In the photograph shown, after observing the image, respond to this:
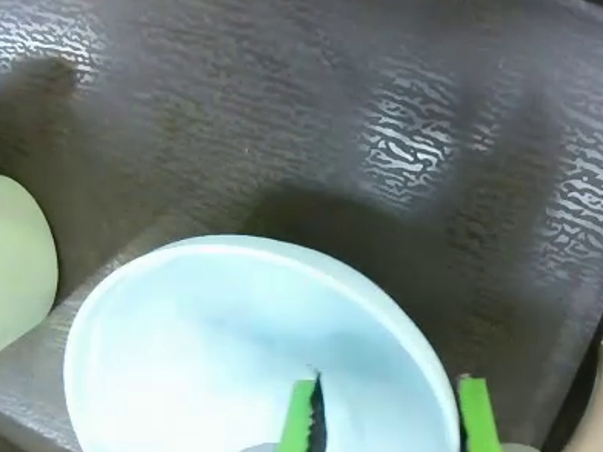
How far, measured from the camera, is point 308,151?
6.65 inches

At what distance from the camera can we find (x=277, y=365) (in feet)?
0.530

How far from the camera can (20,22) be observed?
0.187m

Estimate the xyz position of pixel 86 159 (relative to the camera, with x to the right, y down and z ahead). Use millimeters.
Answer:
(-79, -25, 194)

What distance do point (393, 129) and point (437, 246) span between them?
3.8 centimetres

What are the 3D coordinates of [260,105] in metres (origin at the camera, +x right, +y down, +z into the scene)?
(-0.013, -0.037, 0.170)

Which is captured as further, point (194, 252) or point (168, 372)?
point (168, 372)

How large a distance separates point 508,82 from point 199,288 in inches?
4.12

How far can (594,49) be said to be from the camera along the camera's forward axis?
0.450 ft

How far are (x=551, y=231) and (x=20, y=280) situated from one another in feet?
0.596

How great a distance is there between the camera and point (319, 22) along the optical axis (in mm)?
158

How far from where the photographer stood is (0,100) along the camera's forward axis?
20.0 centimetres

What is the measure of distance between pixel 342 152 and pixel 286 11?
0.152 ft

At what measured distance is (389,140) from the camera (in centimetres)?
16.1

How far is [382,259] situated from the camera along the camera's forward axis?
17.1 centimetres

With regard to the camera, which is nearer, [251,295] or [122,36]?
[251,295]

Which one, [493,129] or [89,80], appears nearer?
[493,129]

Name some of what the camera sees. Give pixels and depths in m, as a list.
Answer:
- bowl (220, 383): 0.168 m
